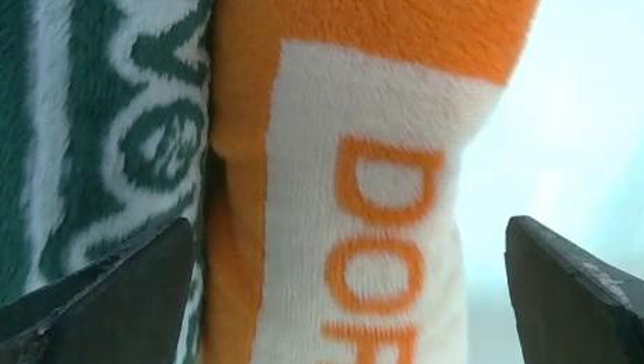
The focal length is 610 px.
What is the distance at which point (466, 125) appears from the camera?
15.0 centimetres

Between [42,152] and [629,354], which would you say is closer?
[629,354]

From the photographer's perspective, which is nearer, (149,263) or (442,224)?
(149,263)

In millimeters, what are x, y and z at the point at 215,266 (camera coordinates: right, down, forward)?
(-31, 25, 186)

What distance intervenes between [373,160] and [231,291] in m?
0.06

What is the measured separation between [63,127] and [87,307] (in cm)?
5.5

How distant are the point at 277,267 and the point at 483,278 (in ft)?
0.46

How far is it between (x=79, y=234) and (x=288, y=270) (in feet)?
0.17

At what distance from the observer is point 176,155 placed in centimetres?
15.8

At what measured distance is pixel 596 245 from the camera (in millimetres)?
283

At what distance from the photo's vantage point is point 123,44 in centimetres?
13.2

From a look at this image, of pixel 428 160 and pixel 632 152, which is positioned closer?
pixel 428 160

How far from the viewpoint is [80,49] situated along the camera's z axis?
0.13 metres

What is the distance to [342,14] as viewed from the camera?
14.0 cm

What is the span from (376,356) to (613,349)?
0.09 meters

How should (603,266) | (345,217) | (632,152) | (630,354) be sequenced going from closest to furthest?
(630,354) < (603,266) < (345,217) < (632,152)

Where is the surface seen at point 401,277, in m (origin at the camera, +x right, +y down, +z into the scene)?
(0.021, 0.025, 0.162)

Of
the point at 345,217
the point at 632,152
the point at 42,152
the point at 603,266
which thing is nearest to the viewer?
the point at 603,266

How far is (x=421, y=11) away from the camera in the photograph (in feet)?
0.45

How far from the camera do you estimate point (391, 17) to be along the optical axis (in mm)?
138

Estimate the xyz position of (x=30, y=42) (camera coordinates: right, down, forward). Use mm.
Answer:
(-58, -28, 123)

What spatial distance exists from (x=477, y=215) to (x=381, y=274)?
0.12 metres

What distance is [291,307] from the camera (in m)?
0.17
